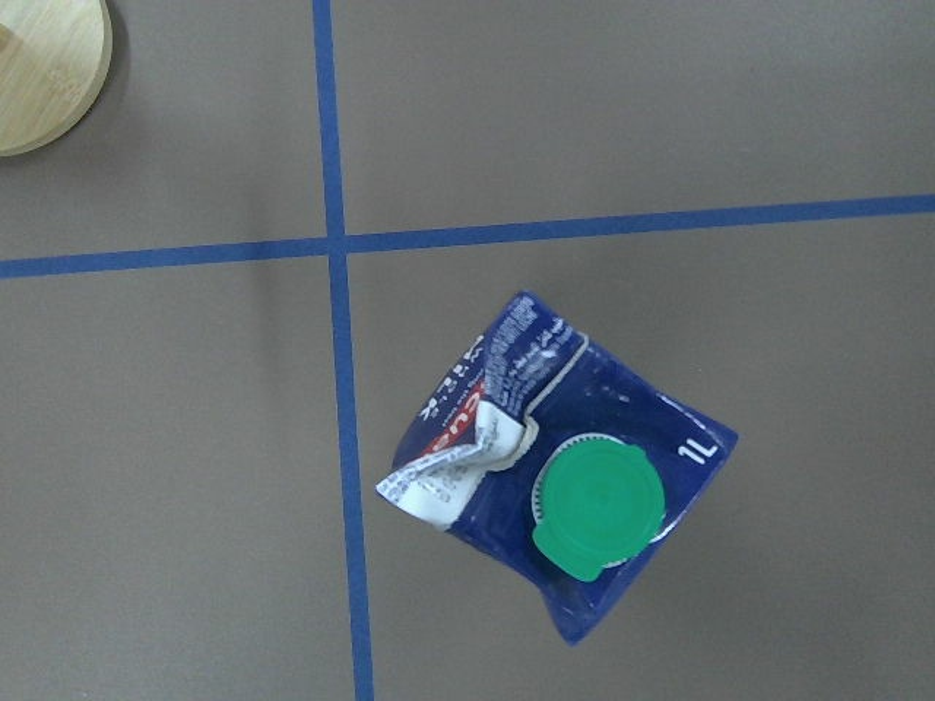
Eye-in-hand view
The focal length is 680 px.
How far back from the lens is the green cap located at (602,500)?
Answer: 17.0 cm
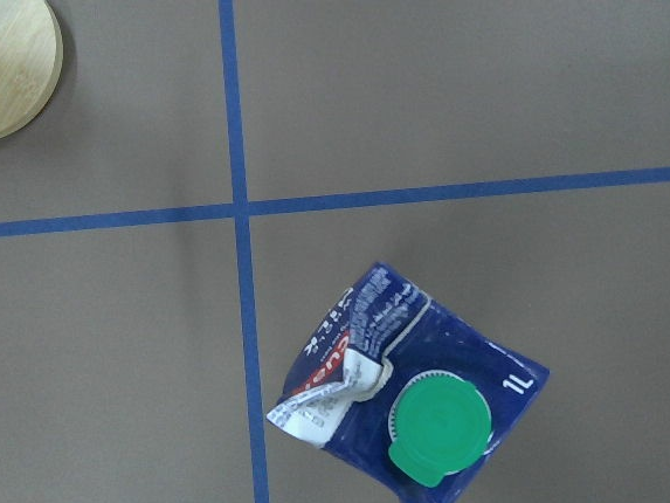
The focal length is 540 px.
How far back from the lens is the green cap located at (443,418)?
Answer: 17.5 cm
